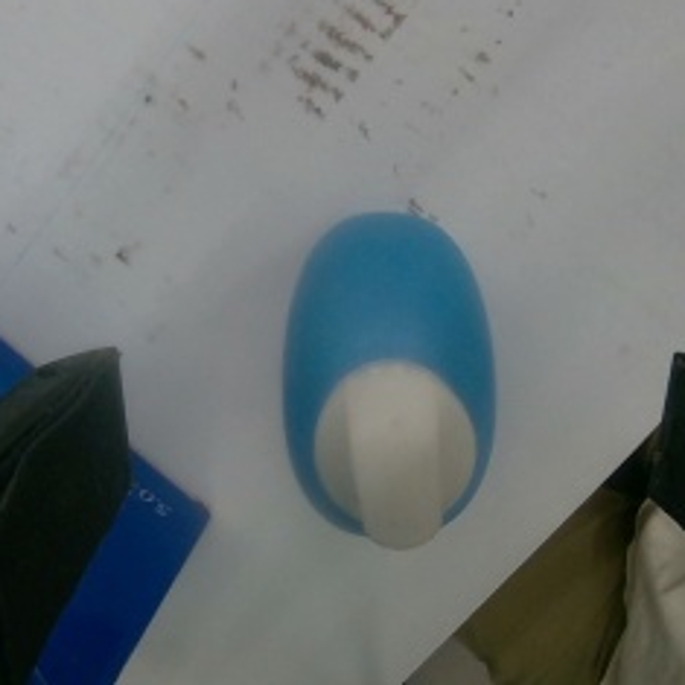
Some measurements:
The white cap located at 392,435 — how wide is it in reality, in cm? About 3.3 cm.
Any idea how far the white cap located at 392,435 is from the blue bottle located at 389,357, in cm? About 2.3 cm.
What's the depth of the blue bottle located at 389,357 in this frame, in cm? About 13.9 cm.
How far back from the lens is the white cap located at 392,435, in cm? About 12.2 cm.
